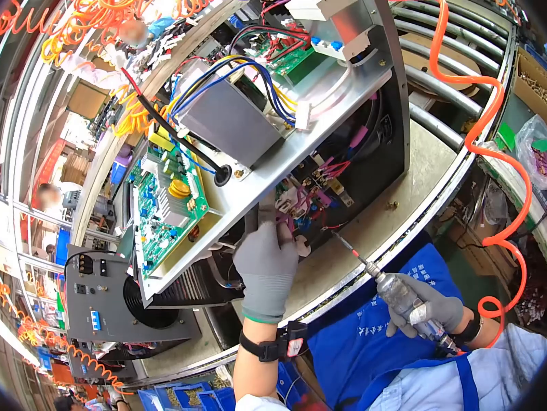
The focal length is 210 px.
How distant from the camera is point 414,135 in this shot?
407mm

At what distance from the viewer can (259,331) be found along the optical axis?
9.74 inches

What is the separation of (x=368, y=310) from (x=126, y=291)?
0.672 meters

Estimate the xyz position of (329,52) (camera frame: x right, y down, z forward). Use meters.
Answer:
(0.062, -0.160, 0.173)

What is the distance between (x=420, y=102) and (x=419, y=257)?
0.602m

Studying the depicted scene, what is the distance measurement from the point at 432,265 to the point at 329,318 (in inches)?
12.22

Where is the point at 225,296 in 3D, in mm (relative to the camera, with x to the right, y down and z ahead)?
(-108, 212, 447)

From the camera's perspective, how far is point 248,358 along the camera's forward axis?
0.244 metres

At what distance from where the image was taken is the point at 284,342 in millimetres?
270

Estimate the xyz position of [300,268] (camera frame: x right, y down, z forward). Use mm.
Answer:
(63, 148, 473)

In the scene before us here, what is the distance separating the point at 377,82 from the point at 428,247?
0.445 meters

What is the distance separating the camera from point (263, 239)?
24.2 cm

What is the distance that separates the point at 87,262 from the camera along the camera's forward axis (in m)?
0.403

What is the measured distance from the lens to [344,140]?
299 mm

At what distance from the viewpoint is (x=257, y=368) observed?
0.789 feet

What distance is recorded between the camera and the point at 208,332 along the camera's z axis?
1.842 ft
